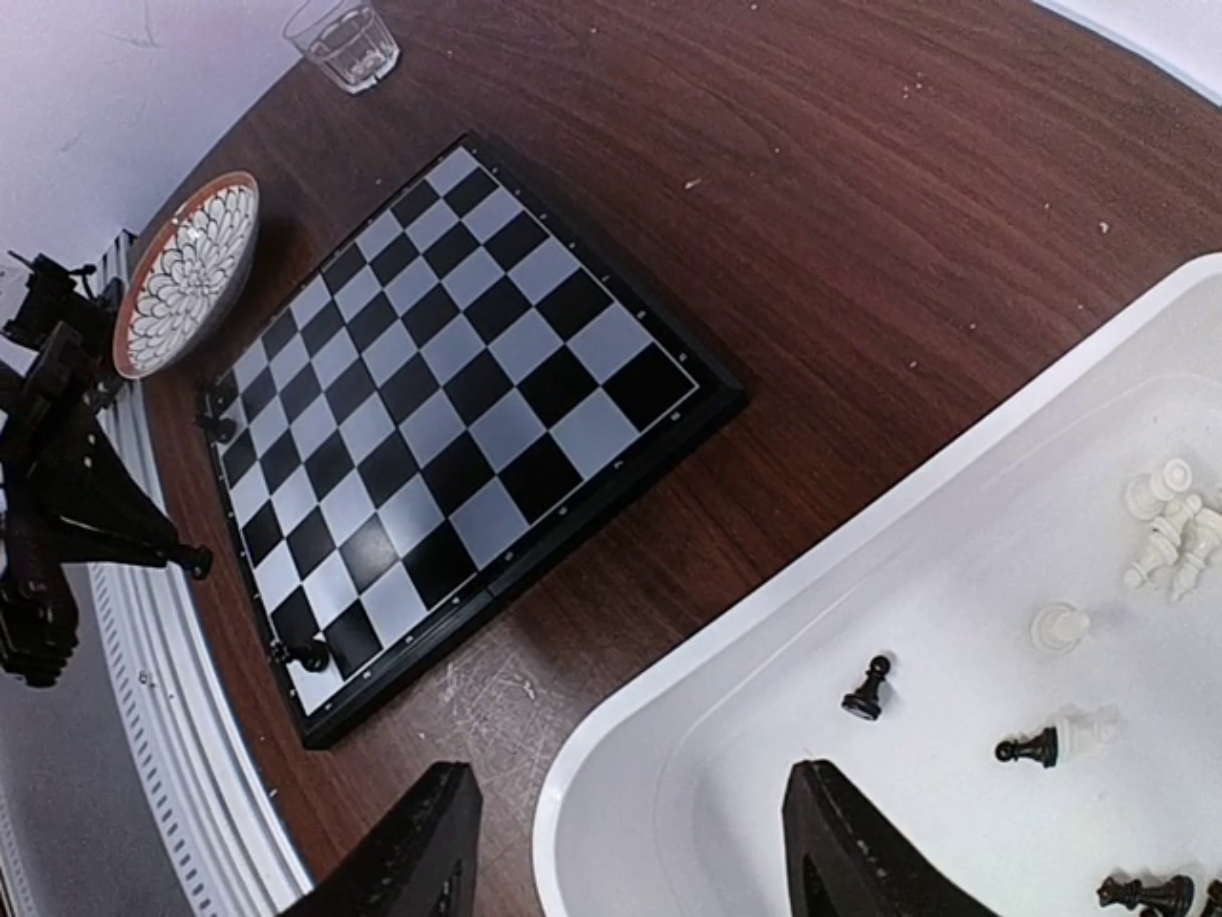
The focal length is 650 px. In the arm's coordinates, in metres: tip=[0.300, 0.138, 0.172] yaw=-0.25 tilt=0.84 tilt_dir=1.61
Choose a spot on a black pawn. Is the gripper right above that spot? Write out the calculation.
Black pawn: at (863, 705)
Going straight down, the gripper lands at: (757, 738)
Offset right in the image ≈ 0.042 m
Offset up in the image ≈ 0.011 m
Image right, in the arm's axes = (cos(yaw), sin(yaw)) = (cos(-0.25), sin(-0.25)) = (0.969, -0.247)
Image up, in the arm's axes = (-sin(yaw), cos(yaw)) = (0.247, 0.969)
Move = offset right × image right + offset up × image up = 0.042 × (0.969, -0.247) + 0.011 × (0.247, 0.969) = (0.043, 0.000) m
Target = tip + move = (0.300, 0.138) + (0.043, 0.000) = (0.343, 0.138) m
Distance to move = √(0.043² + 0.000²) = 0.043 m
Lined up (within 0.02 m)? 0.043 ≥ 0.02, so no
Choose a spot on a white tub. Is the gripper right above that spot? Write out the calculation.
White tub: at (659, 807)
Going straight down, the gripper lands at: (757, 738)
Offset right in the image ≈ -0.036 m
Offset up in the image ≈ -0.025 m
Image right, in the arm's axes = (cos(yaw), sin(yaw)) = (cos(-0.25), sin(-0.25)) = (0.969, -0.247)
Image up, in the arm's axes = (-sin(yaw), cos(yaw)) = (0.247, 0.969)
Move = offset right × image right + offset up × image up = -0.036 × (0.969, -0.247) + (-0.025) × (0.247, 0.969) = (-0.041, -0.015) m
Target = tip + move = (0.300, 0.138) + (-0.041, -0.015) = (0.259, 0.123) m
Distance to move = √((-0.041)² + (-0.015)²) = 0.044 m
Lined up (within 0.02 m)? 0.044 ≥ 0.02, so no
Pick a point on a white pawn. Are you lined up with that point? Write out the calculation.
White pawn: at (1148, 491)
Going straight down, the gripper lands at: (757, 738)
Offset right in the image ≈ 0.174 m
Offset up in the image ≈ 0.077 m
Image right, in the arm's axes = (cos(yaw), sin(yaw)) = (cos(-0.25), sin(-0.25)) = (0.969, -0.247)
Image up, in the arm's axes = (-sin(yaw), cos(yaw)) = (0.247, 0.969)
Move = offset right × image right + offset up × image up = 0.174 × (0.969, -0.247) + 0.077 × (0.247, 0.969) = (0.188, 0.032) m
Target = tip + move = (0.300, 0.138) + (0.188, 0.032) = (0.488, 0.170) m
Distance to move = √(0.188² + 0.032²) = 0.191 m
Lined up (within 0.02 m)? 0.191 ≥ 0.02, so no
